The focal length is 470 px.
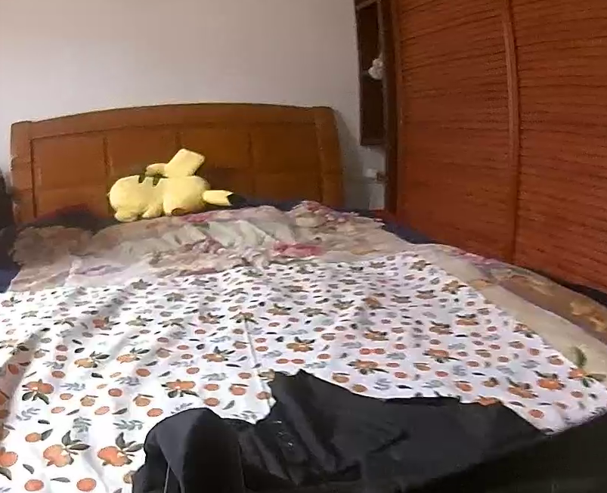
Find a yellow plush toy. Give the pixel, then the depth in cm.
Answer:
(166,190), 178.2 cm

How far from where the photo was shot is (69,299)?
95.6cm

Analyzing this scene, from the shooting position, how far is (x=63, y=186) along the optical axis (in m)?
1.79

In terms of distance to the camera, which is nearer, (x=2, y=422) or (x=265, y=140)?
(x=2, y=422)

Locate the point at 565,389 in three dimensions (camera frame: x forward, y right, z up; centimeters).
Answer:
(61.2, 41.3, -18.9)

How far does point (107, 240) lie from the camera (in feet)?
5.14

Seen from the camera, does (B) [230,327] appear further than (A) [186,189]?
No

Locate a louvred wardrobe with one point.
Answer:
(586, 99)

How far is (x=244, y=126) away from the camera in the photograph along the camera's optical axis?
2080mm

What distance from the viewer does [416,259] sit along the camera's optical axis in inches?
47.67

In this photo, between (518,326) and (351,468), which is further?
(518,326)

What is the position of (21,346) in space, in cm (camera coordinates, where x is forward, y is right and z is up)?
(63.1, -44.7, -14.8)

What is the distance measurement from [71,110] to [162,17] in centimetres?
61.1

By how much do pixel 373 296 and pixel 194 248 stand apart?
72.3cm

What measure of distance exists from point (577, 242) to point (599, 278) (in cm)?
11.3

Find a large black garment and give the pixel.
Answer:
(472,485)

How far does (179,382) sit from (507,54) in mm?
1296

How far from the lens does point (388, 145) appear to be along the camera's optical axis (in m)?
1.94

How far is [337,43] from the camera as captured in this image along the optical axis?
2250 millimetres

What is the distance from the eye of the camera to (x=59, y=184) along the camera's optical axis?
5.864 ft
